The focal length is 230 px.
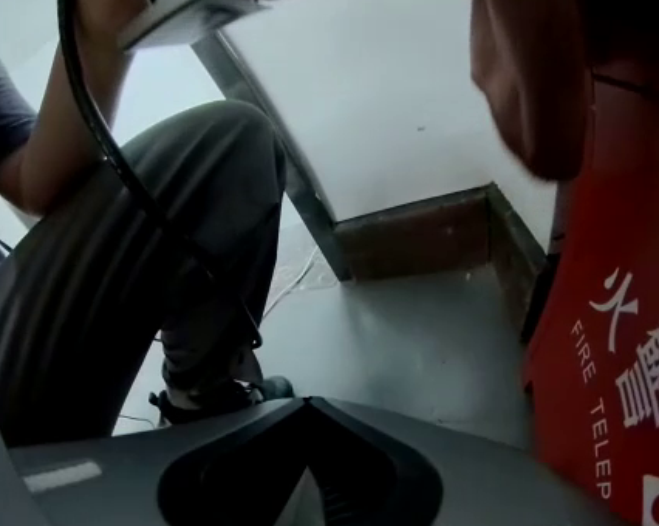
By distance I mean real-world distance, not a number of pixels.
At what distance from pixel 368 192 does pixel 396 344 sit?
27.6 centimetres

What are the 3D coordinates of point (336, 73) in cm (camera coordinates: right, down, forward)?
(1.4, -28.0, 29.9)

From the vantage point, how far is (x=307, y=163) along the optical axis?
0.409 metres

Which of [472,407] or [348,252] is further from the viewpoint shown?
[348,252]

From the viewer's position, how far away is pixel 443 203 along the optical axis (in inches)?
15.04

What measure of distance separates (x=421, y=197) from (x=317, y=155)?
0.647ft

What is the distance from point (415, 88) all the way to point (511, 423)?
47.1cm

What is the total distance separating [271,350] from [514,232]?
1.637 feet

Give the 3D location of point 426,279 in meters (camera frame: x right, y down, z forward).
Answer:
(0.199, 0.031, 0.465)

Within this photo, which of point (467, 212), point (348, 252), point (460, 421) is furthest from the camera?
point (348, 252)

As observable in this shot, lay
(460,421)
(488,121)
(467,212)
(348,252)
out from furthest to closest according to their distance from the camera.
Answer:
(348,252)
(467,212)
(488,121)
(460,421)

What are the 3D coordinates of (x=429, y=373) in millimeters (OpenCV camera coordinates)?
(156, 167, 323)

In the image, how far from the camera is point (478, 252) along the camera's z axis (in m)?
0.415

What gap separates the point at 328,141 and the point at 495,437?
1.634 feet

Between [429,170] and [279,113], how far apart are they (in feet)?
0.873

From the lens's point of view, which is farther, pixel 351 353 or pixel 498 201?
pixel 351 353

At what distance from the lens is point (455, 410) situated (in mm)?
267

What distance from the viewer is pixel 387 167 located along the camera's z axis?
1.269ft

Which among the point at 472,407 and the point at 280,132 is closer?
the point at 472,407

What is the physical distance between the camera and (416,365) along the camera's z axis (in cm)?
34.1

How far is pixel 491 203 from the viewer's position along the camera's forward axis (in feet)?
1.116

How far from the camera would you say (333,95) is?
0.322 metres

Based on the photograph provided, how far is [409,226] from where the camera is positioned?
419 millimetres
